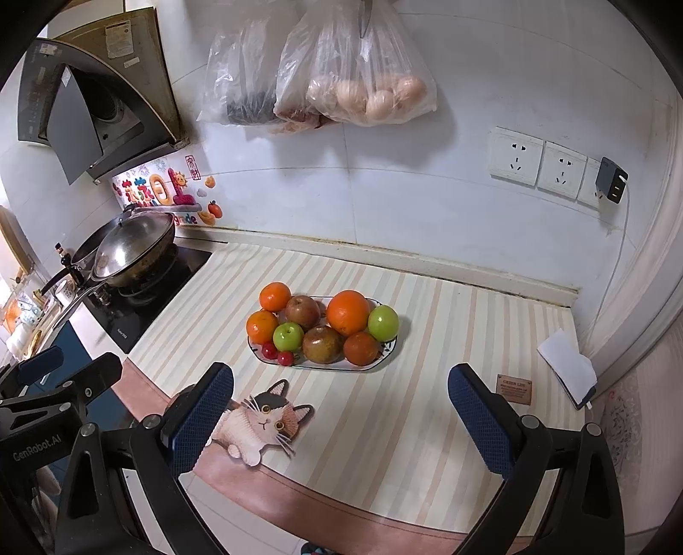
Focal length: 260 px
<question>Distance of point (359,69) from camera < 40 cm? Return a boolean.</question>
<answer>true</answer>
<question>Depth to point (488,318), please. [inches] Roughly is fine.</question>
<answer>It's about 18 in away.</answer>
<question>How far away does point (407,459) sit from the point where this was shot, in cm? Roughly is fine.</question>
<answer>It's 32 cm away.</answer>
